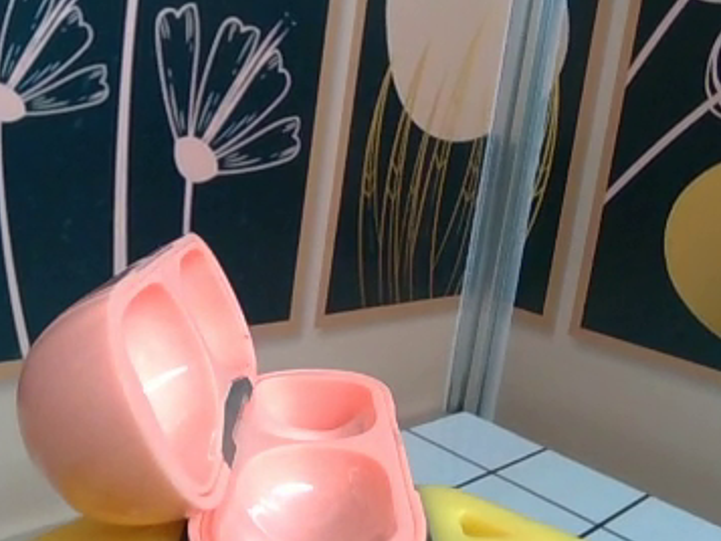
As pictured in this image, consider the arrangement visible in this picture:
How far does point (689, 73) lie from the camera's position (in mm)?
735

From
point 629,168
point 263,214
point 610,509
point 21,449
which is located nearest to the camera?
point 21,449

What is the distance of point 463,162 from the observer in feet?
2.668

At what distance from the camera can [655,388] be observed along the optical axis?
780mm

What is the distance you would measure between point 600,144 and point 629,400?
25.0cm

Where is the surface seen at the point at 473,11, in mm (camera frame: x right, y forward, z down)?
(108, 767, -249)

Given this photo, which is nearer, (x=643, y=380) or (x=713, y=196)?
(x=713, y=196)

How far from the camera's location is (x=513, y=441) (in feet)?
2.590

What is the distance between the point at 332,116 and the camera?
660mm

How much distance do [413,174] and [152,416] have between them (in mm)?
705

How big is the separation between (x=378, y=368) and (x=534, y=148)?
277mm

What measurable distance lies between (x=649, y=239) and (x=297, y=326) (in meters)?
0.344

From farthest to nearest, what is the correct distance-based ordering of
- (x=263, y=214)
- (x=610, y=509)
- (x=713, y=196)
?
(x=713, y=196) → (x=610, y=509) → (x=263, y=214)

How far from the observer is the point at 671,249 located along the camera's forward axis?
0.760 metres

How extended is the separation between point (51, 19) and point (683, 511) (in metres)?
0.628

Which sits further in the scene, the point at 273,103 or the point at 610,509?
the point at 610,509

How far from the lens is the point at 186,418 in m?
0.076

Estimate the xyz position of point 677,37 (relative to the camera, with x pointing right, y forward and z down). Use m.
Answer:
(0.287, 0.739, -0.212)

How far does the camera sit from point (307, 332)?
703 mm

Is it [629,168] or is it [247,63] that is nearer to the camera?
[247,63]

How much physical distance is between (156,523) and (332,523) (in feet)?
0.055

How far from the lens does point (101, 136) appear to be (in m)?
0.510

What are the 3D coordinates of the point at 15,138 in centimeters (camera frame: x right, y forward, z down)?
(-21.0, 46.7, -8.0)
